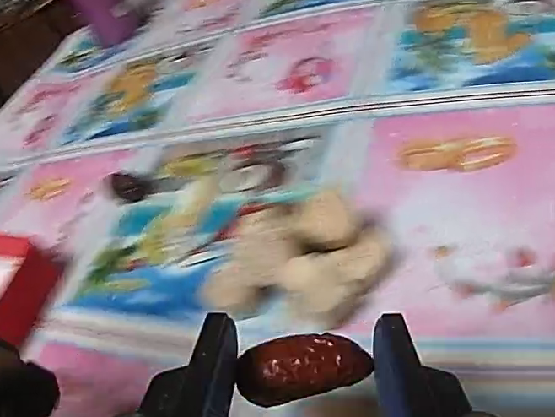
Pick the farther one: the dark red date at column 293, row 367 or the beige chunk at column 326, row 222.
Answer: The farther one is the beige chunk.
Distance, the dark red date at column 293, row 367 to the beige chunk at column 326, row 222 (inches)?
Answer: Approximately 3.2 inches.
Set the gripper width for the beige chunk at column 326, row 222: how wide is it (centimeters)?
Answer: Around 2.1 centimeters across.
